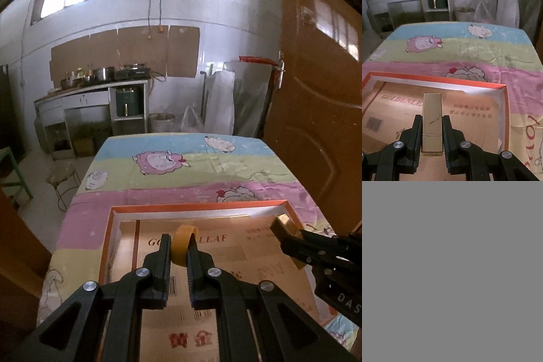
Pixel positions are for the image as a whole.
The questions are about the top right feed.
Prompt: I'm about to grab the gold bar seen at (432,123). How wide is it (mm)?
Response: About 17 mm

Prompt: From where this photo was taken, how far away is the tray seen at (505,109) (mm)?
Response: About 193 mm

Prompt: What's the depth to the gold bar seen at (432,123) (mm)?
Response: About 111 mm

